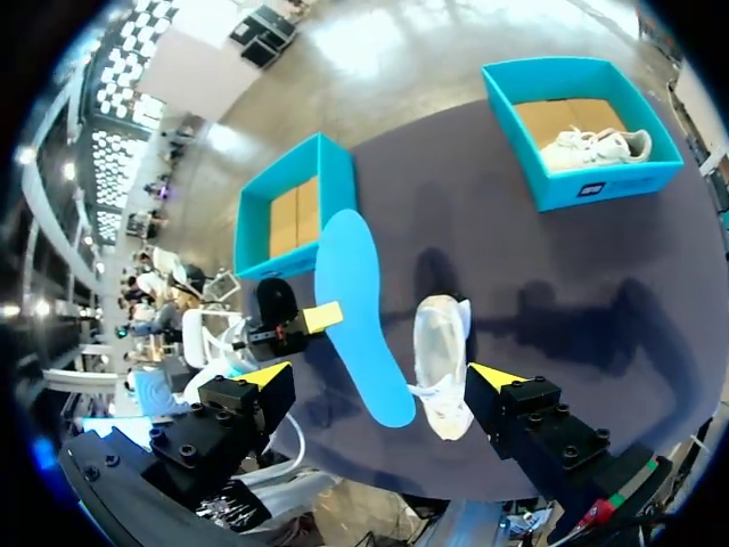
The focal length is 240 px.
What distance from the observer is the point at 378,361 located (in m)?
0.239

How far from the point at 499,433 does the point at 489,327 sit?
38.9 centimetres

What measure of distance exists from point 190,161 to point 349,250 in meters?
7.606

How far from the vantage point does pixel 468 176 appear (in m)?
0.458

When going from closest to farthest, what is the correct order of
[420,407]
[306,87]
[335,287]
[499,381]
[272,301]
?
[499,381]
[335,287]
[272,301]
[420,407]
[306,87]

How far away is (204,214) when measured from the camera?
124.64 inches

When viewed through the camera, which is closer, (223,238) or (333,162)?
(333,162)

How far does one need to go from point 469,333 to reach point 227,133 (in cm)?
520.9

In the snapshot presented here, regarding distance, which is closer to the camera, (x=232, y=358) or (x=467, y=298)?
(x=232, y=358)

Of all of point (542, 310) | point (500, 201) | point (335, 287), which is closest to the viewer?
point (335, 287)

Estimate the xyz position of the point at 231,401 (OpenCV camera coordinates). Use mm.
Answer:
(-49, 40, 60)

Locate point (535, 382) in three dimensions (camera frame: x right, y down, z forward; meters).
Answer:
(0.060, 0.039, 0.072)

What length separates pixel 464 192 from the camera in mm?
462

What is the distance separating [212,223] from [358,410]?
3599 millimetres

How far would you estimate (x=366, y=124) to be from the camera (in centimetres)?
162.7

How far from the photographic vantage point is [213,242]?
9.085 ft

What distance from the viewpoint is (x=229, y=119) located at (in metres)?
3.496

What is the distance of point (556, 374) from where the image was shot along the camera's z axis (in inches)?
13.35

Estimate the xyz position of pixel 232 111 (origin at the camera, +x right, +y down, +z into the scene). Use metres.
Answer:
(-3.245, -3.715, 3.526)

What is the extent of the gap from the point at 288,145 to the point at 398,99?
1.255m

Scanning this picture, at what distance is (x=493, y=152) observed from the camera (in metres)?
0.432

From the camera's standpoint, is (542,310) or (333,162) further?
(333,162)

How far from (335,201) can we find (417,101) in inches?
60.12
